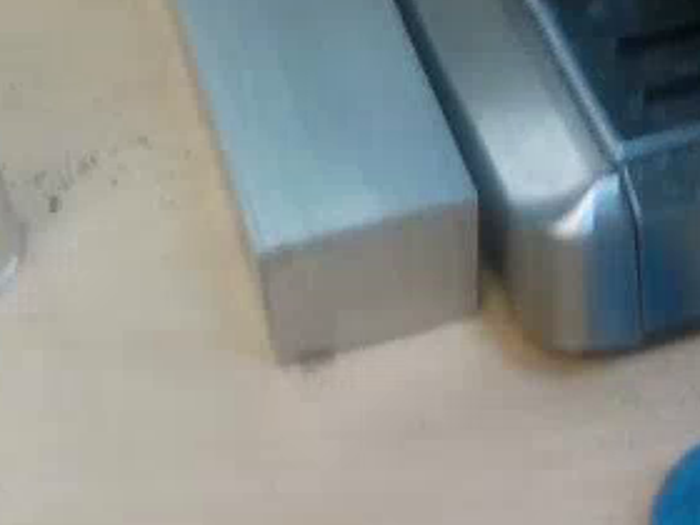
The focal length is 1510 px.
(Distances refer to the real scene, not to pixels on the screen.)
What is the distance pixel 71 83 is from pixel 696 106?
0.184 meters

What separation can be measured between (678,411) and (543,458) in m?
0.034

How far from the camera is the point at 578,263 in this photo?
0.337 metres

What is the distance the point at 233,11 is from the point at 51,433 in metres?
0.114

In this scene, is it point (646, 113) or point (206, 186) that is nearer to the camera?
point (646, 113)

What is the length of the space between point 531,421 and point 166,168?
12.5cm

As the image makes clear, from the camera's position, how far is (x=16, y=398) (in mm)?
375

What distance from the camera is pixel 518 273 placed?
13.73 inches

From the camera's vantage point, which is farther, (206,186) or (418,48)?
(206,186)

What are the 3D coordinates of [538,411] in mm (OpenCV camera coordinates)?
(45, 36, 365)

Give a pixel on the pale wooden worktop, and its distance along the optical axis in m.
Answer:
(143, 451), 0.365 m

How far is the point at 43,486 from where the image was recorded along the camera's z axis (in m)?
0.361

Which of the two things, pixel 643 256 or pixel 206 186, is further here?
pixel 206 186

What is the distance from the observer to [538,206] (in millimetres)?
336

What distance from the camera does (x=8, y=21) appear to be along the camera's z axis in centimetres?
45.2

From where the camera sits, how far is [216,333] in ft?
1.257

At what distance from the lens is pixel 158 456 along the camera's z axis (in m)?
0.364

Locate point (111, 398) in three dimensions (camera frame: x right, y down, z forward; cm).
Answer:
(-5.9, 3.4, 37.4)
